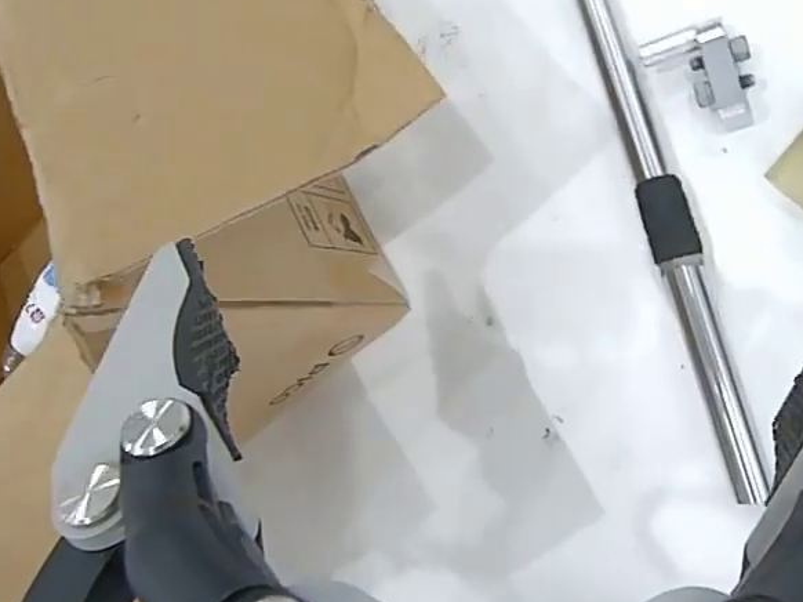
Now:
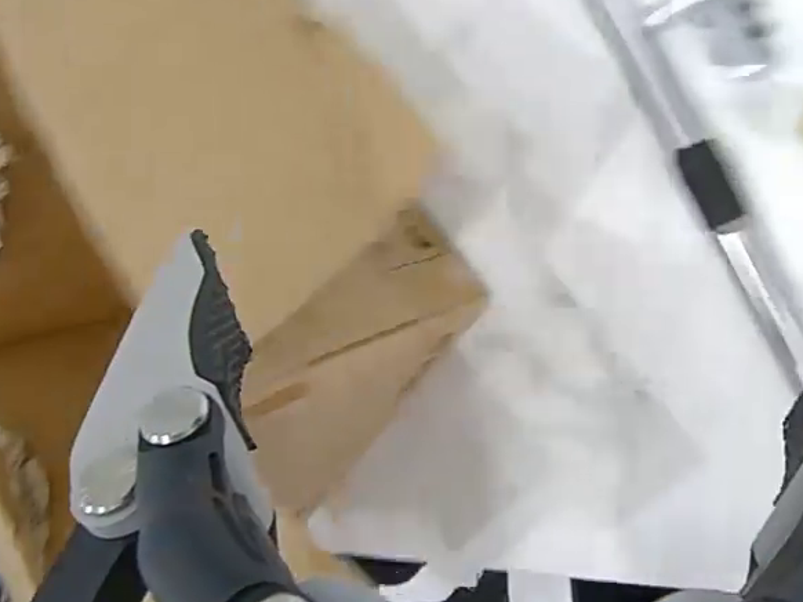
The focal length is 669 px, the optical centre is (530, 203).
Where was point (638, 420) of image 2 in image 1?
[539, 463]
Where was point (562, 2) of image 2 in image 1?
[554, 25]
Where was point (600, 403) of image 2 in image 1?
[501, 441]
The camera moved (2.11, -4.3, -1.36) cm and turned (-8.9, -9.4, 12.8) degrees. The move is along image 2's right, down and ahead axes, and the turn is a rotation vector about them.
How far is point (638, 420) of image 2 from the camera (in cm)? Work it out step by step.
Match in image 1: (539, 463)
Lens distortion: small
With the camera's turn undone = (539, 463) rotated by (8.9, 9.4, -12.8) degrees = (691, 334)
Disparity in y = 334 − 420 = -86 px
Pixels from centre = 334 − 203 = 131 px
Depth = (focal length × move down − pixels from centre × move ahead) ÷ disparity = (669 × (-4.3) − 131 × (-1.36)) ÷ (-86) = (-2876.7 − (-178.16)) ÷ (-86) = -2698.54 ÷ (-86) = 31.4 cm
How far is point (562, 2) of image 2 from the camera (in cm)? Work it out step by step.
Match in image 1: (554, 25)
Lens distortion: small
With the camera's turn undone = (554, 25) rotated by (8.9, 9.4, -12.8) degrees = (614, -109)
Disparity in y = -109 − 2 = -111 px
Pixels from centre = -109 − 203 = -312 px
Depth = (focal length × move down − pixels from centre × move ahead) ÷ disparity = (669 × (-4.3) − (-312) × (-1.36)) ÷ (-111) = (-2876.7 − 424.32) ÷ (-111) = -3301.02 ÷ (-111) = 29.7 cm
